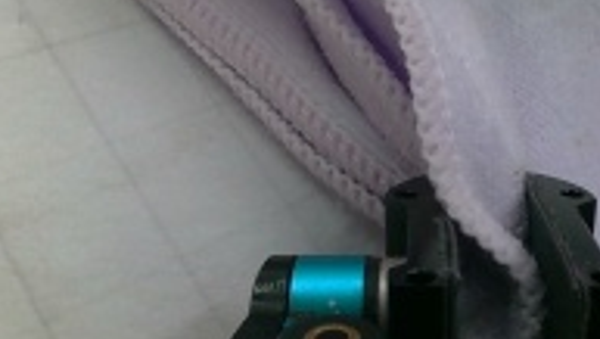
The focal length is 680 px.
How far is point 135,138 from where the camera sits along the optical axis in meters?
0.119

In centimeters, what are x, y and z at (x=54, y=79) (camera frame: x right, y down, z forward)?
(-4.1, -1.5, 12.4)

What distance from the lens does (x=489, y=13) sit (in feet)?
0.443

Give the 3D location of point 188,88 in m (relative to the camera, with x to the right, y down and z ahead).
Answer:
(-0.019, -0.014, 0.124)

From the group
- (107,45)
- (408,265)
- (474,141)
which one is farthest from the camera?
(107,45)

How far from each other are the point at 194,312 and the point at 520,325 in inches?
1.89

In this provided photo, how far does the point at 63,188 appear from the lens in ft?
0.368

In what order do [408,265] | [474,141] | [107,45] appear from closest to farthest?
[408,265] < [474,141] < [107,45]

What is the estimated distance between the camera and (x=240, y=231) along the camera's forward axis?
0.368 feet

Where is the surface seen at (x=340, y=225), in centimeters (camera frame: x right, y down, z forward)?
(0.6, 0.8, 10.1)

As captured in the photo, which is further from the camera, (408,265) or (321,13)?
(321,13)

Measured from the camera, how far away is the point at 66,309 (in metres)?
0.101

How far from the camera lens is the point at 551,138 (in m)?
0.116

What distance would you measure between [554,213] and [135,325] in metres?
0.061

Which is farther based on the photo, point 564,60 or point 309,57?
point 564,60

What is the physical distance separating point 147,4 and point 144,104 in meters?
0.017

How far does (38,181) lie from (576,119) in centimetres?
9.2

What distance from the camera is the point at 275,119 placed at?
4.16 inches

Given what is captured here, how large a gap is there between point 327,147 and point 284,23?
25 millimetres

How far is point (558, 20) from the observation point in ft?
0.461

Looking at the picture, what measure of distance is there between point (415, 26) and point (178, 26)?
41 mm

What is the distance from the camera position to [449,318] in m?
0.071
